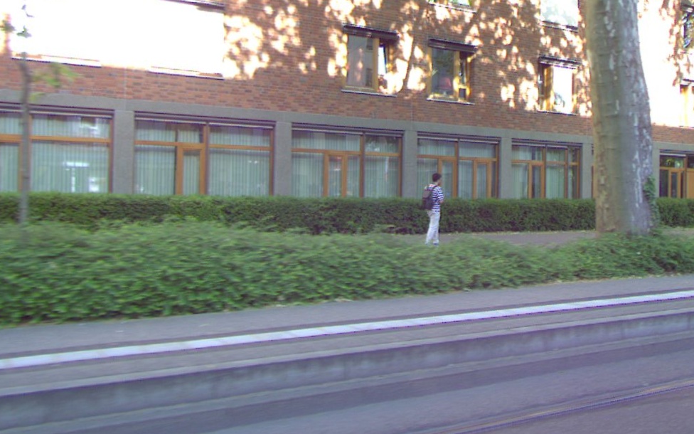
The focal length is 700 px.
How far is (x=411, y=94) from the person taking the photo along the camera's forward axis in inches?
881

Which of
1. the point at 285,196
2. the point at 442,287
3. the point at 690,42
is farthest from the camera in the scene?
the point at 690,42

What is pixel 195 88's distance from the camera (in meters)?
18.8

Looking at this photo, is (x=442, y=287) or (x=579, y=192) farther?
(x=579, y=192)

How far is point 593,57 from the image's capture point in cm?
1068

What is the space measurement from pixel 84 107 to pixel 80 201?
3.03 m

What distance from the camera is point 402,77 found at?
22262 mm

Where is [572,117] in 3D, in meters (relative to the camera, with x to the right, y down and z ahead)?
(8.57, -3.61, 26.32)

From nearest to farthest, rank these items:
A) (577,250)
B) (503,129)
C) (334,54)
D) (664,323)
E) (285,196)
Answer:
(664,323)
(577,250)
(285,196)
(334,54)
(503,129)

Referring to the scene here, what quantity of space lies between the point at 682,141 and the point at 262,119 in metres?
19.4

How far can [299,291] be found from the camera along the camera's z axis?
25.1ft

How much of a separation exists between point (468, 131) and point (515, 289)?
16.0m

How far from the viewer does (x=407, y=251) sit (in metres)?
8.54

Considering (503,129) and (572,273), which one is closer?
(572,273)

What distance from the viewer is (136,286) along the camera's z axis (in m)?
6.89

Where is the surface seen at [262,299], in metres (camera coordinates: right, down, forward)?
(-0.89, 0.83, 7.46)

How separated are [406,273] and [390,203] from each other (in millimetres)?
11676

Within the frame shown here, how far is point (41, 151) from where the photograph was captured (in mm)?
17297

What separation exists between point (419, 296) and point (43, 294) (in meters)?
3.86

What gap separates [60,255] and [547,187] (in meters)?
22.3

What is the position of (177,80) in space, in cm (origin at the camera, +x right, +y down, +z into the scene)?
(-452, -350, 1856)

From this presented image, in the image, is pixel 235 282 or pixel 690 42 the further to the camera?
pixel 690 42

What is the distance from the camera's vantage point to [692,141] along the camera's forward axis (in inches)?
1185
